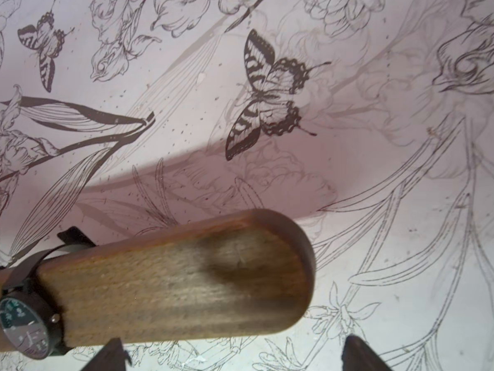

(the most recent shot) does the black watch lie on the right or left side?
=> left
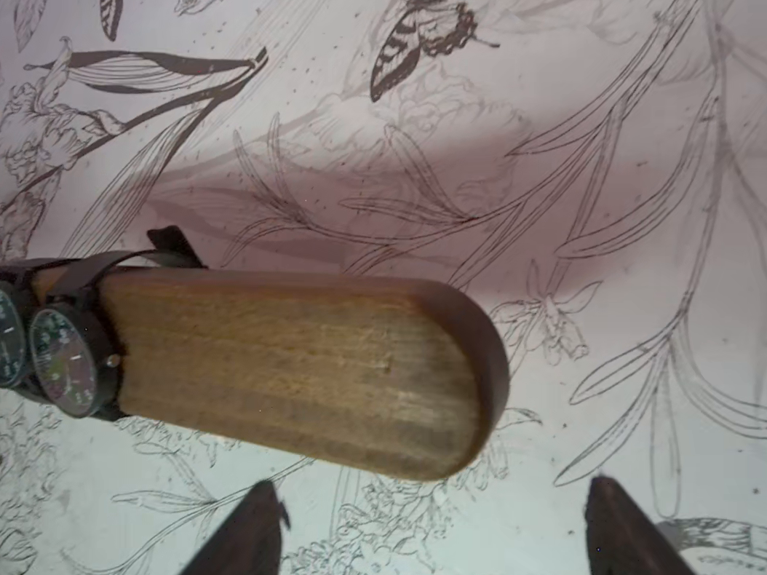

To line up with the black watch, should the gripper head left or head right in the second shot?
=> left
